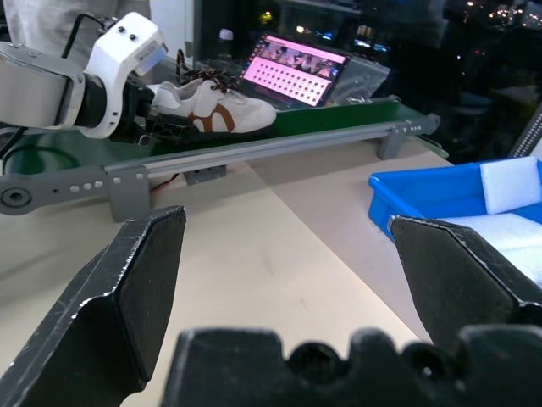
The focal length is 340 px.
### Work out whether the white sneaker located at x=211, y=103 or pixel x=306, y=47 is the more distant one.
pixel x=306, y=47

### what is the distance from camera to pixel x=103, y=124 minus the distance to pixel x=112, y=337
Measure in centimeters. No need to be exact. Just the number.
26

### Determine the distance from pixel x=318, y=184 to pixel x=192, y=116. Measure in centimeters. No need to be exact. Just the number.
22

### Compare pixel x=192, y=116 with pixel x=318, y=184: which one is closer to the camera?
pixel x=192, y=116

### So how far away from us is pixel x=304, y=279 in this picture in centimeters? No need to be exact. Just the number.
35

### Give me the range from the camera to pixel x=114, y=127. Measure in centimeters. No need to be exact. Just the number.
32

